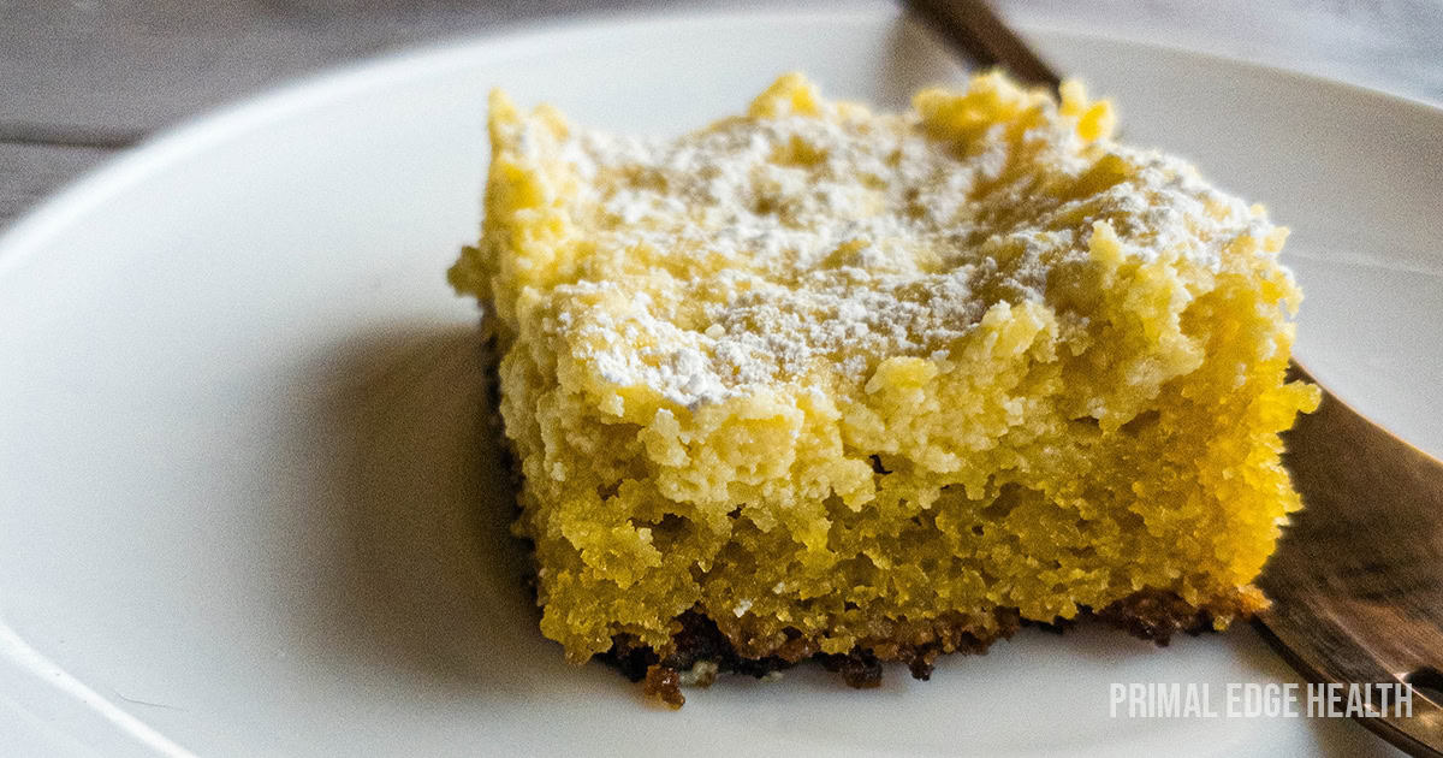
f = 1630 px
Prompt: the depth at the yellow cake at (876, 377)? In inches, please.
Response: Maybe 5.0 in.

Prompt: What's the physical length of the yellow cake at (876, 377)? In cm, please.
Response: around 6.7 cm

